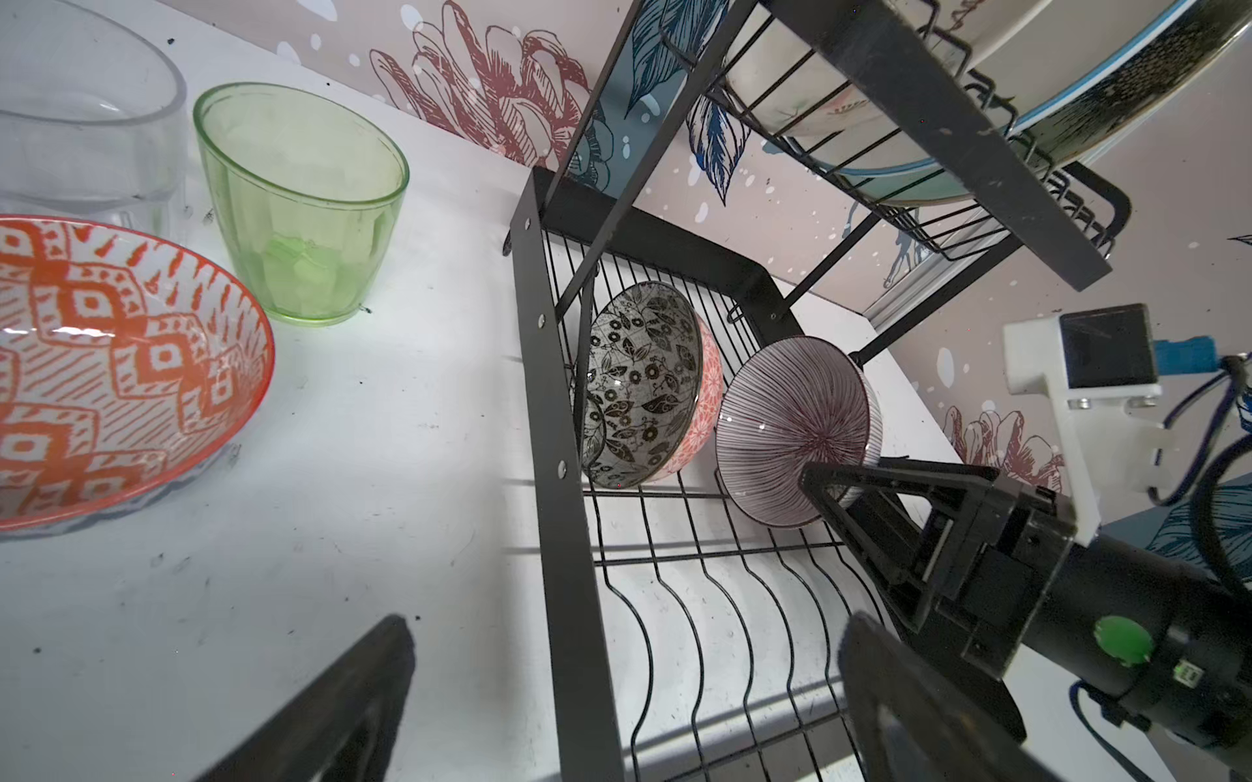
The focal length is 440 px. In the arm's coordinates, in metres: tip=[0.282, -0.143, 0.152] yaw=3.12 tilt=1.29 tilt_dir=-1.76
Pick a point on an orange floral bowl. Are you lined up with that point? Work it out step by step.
Orange floral bowl: pixel (137, 337)
Spot straight below the gripper: (448, 739)
Error right in the image ≈ -0.170 m
Error up in the image ≈ 0.118 m
Image right, in the arm's axes = (cos(yaw), sin(yaw)) = (cos(3.12), sin(3.12)) = (-1.000, 0.022)
Image up, in the arm's axes = (-sin(yaw), cos(yaw)) = (-0.022, -1.000)
Move = error right × image right + error up × image up = -0.170 × (-1.000, 0.022) + 0.118 × (-0.022, -1.000) = (0.167, -0.122) m
New position = tip + move = (0.282, -0.143) + (0.167, -0.122) = (0.449, -0.265) m
Length of the move = √(0.167² + (-0.122)²) = 0.207 m
Lined up (within 0.02 m)? 0.207 ≥ 0.02, so no
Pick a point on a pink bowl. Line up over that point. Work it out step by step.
Pink bowl: pixel (701, 425)
Spot straight below the gripper: (448, 739)
Error right in the image ≈ 0.074 m
Error up in the image ≈ 0.114 m
Image right, in the arm's axes = (cos(yaw), sin(yaw)) = (cos(3.12), sin(3.12)) = (-1.000, 0.022)
Image up, in the arm's axes = (-sin(yaw), cos(yaw)) = (-0.022, -1.000)
Move = error right × image right + error up × image up = 0.074 × (-1.000, 0.022) + 0.114 × (-0.022, -1.000) = (-0.077, -0.112) m
New position = tip + move = (0.282, -0.143) + (-0.077, -0.112) = (0.205, -0.255) m
Length of the move = √((-0.077)² + (-0.112)²) = 0.136 m
Lined up to begin with (within 0.02 m)? 0.136 ≥ 0.02, so no
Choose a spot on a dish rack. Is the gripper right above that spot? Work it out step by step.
Dish rack: pixel (693, 601)
Spot straight below the gripper: (448, 739)
Error right in the image ≈ 0.131 m
Error up in the image ≈ 0.072 m
Image right, in the arm's axes = (cos(yaw), sin(yaw)) = (cos(3.12), sin(3.12)) = (-1.000, 0.022)
Image up, in the arm's axes = (-sin(yaw), cos(yaw)) = (-0.022, -1.000)
Move = error right × image right + error up × image up = 0.131 × (-1.000, 0.022) + 0.072 × (-0.022, -1.000) = (-0.133, -0.069) m
New position = tip + move = (0.282, -0.143) + (-0.133, -0.069) = (0.149, -0.212) m
Length of the move = √((-0.133)² + (-0.069)²) = 0.150 m
Lined up (within 0.02 m)? 0.150 ≥ 0.02, so no
